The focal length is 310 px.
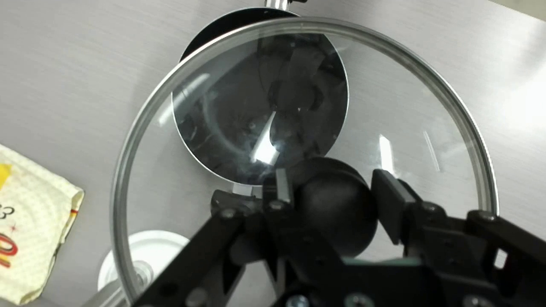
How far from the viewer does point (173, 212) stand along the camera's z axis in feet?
1.892

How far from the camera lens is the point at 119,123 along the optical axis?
573 mm

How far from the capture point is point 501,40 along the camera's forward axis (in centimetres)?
49.8

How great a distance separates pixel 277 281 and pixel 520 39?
593mm

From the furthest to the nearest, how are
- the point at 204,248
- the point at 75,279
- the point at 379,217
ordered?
the point at 75,279
the point at 379,217
the point at 204,248

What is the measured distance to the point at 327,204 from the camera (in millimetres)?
154

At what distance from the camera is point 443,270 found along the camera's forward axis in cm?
8.5

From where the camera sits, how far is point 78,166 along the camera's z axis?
0.590 meters

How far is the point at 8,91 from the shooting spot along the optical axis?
1.934 feet

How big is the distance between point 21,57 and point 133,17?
23.1 centimetres

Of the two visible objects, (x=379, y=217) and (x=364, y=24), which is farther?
(x=364, y=24)

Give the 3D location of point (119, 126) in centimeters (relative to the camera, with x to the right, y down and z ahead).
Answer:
(-28.4, -5.2, 57.3)

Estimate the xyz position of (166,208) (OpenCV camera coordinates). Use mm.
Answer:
(-200, 98, 578)

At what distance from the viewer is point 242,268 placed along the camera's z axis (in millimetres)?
120

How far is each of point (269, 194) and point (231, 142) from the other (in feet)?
0.289

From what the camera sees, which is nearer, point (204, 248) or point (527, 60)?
point (204, 248)

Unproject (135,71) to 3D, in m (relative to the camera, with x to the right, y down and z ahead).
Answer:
(-0.249, -0.149, 0.559)

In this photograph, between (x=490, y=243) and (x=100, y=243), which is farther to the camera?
(x=100, y=243)

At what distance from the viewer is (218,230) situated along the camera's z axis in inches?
4.27

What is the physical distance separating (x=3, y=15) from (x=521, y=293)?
804 mm

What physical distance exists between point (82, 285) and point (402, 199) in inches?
26.65

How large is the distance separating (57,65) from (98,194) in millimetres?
246

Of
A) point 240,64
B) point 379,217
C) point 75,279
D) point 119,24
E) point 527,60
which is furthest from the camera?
point 75,279
